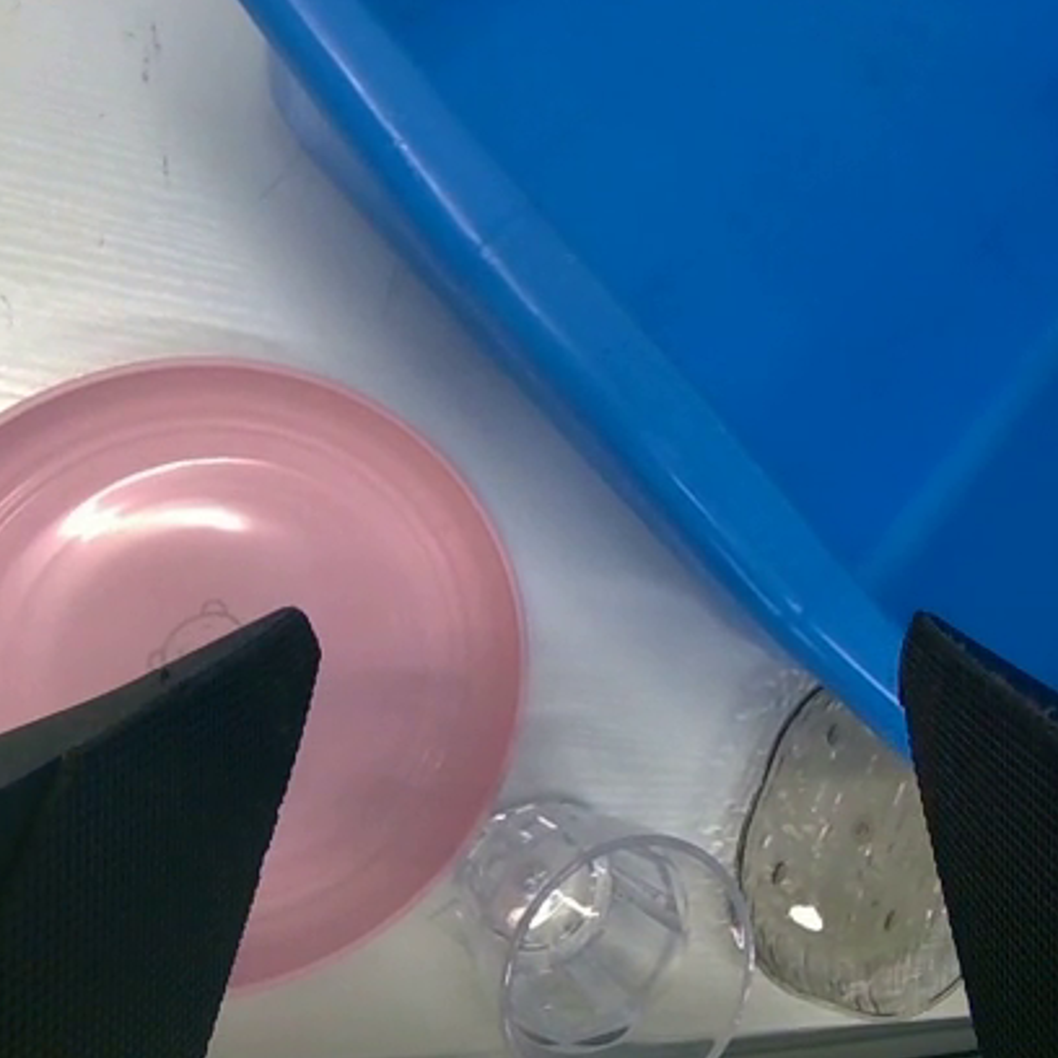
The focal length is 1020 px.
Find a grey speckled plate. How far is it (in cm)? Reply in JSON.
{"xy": [841, 885], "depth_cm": 43.6}
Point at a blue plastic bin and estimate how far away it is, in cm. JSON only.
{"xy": [958, 237], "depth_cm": 46.6}
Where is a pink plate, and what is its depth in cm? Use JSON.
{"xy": [151, 504], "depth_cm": 32.4}
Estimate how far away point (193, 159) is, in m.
0.33
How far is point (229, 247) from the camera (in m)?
0.34
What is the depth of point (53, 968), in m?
0.08
